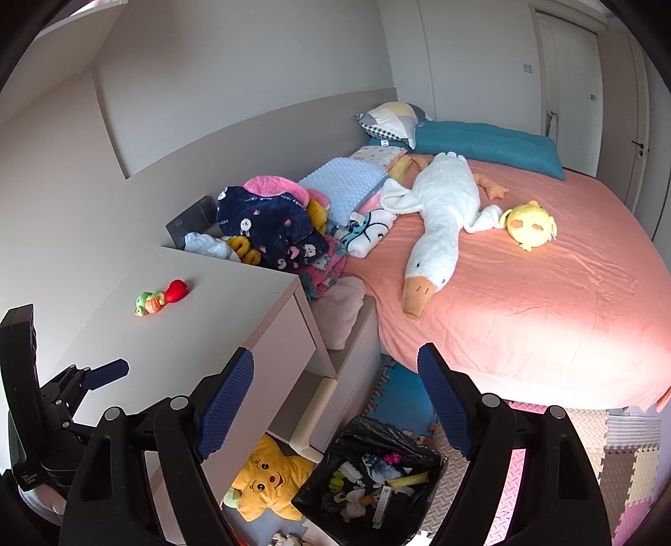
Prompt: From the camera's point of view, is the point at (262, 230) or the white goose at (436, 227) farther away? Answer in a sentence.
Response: It's the white goose at (436, 227).

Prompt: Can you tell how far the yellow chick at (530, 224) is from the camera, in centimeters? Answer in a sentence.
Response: It's 68.3 centimetres away.

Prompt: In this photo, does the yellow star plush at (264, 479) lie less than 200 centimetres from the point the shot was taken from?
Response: Yes

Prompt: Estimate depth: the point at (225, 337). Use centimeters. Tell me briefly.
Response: About 31.8 centimetres.

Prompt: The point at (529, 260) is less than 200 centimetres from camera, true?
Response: Yes

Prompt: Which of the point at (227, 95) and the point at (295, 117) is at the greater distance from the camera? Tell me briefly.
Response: The point at (295, 117), I'd say.

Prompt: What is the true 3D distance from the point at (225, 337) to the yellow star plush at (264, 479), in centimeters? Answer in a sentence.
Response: I'd say 68.6 centimetres.

